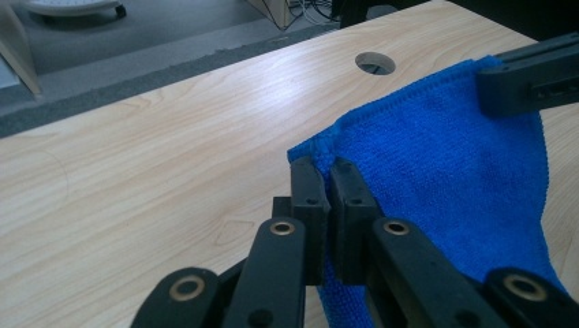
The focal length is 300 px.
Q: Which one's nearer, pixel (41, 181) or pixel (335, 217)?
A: Pixel (335, 217).
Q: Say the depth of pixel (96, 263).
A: About 0.192 m.
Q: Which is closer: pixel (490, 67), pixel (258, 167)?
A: Pixel (490, 67).
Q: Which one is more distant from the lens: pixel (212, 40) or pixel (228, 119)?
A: Pixel (212, 40).
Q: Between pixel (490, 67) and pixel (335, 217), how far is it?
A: About 0.112 m.
